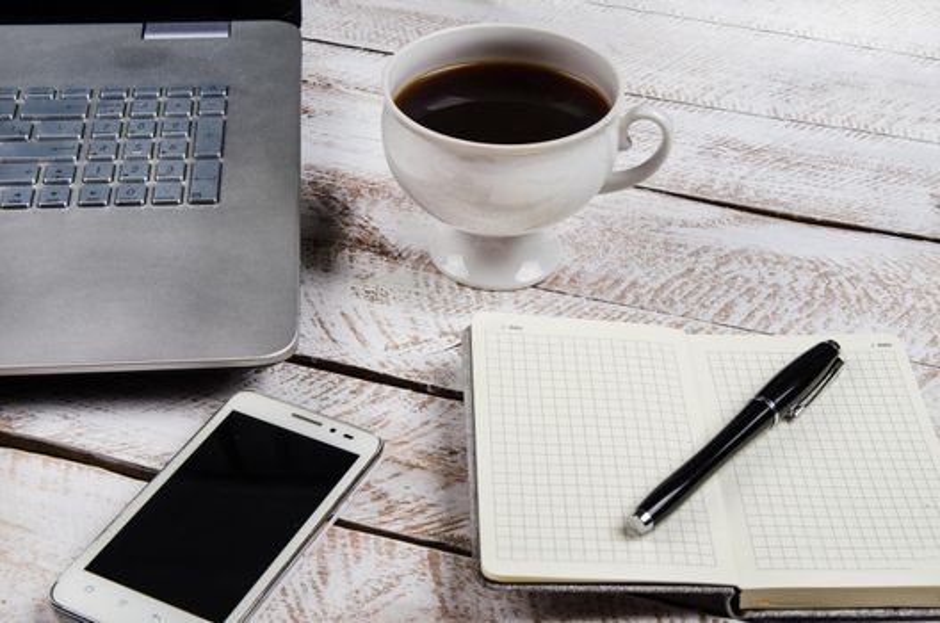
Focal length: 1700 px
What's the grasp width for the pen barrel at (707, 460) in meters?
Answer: 0.010m
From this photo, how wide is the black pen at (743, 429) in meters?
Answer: 0.011m
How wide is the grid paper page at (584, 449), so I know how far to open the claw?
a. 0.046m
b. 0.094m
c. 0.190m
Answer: b. 0.094m
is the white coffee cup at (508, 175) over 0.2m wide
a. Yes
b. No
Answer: b. No
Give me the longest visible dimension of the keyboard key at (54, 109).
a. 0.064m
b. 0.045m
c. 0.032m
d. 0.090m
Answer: c. 0.032m
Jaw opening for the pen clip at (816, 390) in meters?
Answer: 0.003m
